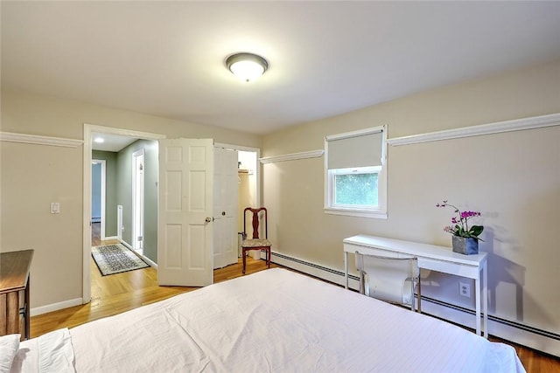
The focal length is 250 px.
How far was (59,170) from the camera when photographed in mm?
2672

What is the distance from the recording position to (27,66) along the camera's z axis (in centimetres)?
199

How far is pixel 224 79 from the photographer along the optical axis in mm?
2283

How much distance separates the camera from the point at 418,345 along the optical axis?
1098mm

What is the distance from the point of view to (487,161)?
2.19 metres

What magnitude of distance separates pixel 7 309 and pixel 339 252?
3.00 m

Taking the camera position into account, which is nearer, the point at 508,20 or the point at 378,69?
the point at 508,20

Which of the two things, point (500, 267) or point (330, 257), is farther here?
point (330, 257)

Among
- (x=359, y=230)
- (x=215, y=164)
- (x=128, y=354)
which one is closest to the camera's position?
(x=128, y=354)

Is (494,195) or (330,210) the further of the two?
(330,210)

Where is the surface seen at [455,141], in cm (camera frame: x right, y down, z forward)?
(166, -42, 236)

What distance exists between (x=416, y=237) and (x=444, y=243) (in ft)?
0.81

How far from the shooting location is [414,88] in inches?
97.1

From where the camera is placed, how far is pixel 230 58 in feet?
6.24

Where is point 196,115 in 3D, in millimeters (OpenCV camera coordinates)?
(-1121, -951, 3350)

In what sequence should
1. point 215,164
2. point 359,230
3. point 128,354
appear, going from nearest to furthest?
point 128,354 → point 359,230 → point 215,164

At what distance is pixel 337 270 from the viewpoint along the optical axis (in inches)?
131

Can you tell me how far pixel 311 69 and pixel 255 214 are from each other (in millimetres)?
2678

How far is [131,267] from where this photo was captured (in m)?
3.99

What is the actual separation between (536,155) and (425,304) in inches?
64.8

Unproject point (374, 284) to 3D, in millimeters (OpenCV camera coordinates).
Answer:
(709, 738, 1881)

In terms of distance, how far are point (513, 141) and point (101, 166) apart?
755cm

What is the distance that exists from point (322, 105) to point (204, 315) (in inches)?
97.9
